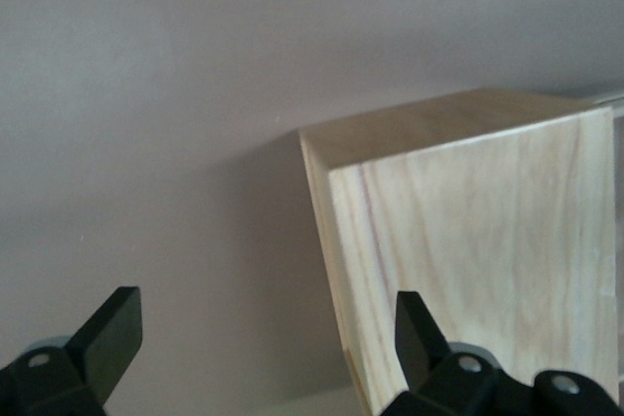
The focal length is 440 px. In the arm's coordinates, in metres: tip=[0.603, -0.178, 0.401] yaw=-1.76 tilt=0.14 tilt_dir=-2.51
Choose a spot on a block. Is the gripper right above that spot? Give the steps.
Block: at (470, 198)
Going straight down, the gripper lands at: (256, 144)
Gap right in the image ≈ 0.185 m
Gap up in the image ≈ -0.021 m
Image right, in the arm's axes = (cos(yaw), sin(yaw)) = (cos(-1.76), sin(-1.76)) = (-0.188, -0.982)
Image up, in the arm's axes = (-sin(yaw), cos(yaw)) = (0.982, -0.188)
Move = gap right * image right + gap up * image up = 0.185 * (-0.188, -0.982) + (-0.021) * (0.982, -0.188) = (-0.055, -0.178) m
Goal = tip + move = (0.603, -0.178) + (-0.055, -0.178) = (0.548, -0.356) m
Length of the move = sqrt((-0.055)^2 + (-0.178)^2) = 0.186 m
Lined up (within 0.02 m)? 0.186 >= 0.02, so no
